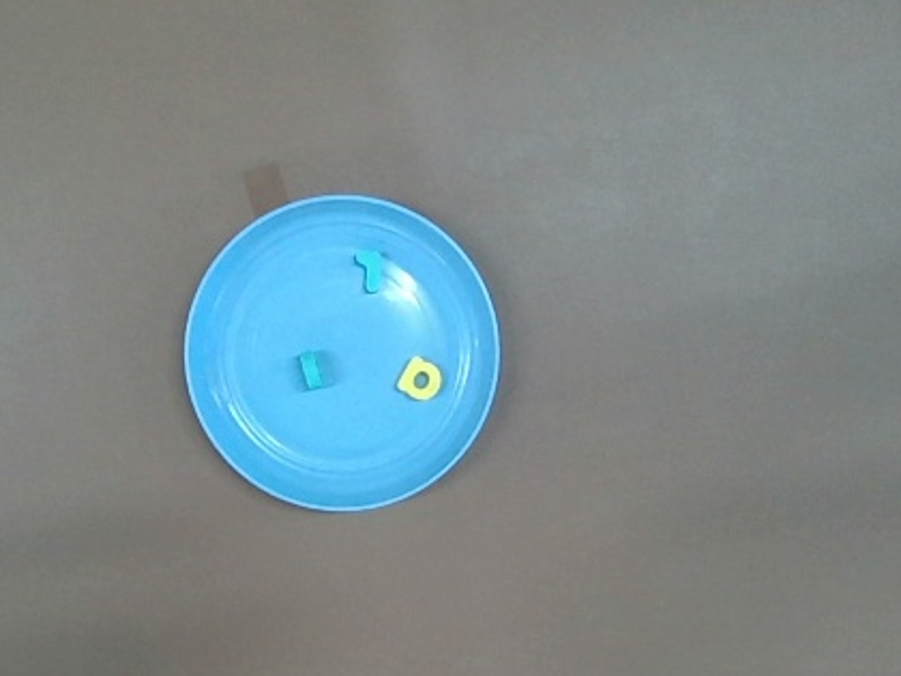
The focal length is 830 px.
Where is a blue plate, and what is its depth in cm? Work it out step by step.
Pixel: (262, 413)
Edge pixels: (185, 354), (500, 354)
Size in pixels = 500 − 185 = 315 px
Actual size ≈ 19.8 cm
Distance = focal length × actual size / size in pixels = 830 × 19.8 / 315 = 52.2 cm
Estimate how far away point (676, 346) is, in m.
0.541
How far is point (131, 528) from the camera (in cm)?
56.2
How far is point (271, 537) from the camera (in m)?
0.561
